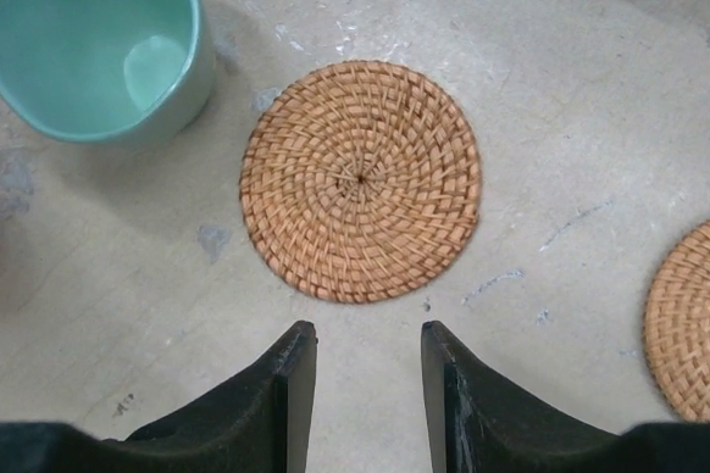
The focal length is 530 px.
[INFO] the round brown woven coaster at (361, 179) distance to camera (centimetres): 23.2
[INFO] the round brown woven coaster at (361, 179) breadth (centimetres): 10.5
